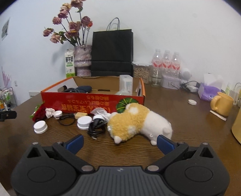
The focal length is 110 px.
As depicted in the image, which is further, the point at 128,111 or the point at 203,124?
the point at 203,124

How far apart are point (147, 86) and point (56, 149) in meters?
0.60

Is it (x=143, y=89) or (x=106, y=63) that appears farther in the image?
(x=106, y=63)

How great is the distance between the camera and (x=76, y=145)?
0.355 feet

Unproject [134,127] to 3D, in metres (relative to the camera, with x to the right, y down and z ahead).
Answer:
(0.027, 0.040, 0.229)

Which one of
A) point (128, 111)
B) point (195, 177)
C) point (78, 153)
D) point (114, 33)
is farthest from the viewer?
point (114, 33)

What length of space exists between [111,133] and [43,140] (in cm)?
17.2

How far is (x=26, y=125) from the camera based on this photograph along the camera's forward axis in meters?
0.26

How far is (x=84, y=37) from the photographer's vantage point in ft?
2.13

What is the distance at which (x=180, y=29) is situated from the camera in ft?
1.76

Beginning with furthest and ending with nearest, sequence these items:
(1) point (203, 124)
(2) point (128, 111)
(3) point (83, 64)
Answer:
(3) point (83, 64) → (1) point (203, 124) → (2) point (128, 111)

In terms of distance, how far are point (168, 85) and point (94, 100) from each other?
1.593ft

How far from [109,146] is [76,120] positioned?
0.445ft

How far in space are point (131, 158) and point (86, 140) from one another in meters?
0.10

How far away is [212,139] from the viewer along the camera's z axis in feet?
0.74

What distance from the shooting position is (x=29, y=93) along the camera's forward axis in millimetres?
1076

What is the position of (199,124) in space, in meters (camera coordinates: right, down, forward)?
(0.246, 0.051, 0.286)

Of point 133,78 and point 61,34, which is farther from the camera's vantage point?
point 61,34

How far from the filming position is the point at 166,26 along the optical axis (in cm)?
55.1

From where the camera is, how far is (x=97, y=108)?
11.73 inches

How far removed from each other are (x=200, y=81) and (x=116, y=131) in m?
0.78

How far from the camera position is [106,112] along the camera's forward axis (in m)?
0.28

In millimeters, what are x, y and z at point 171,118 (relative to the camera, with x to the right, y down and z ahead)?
(155, 29, 324)
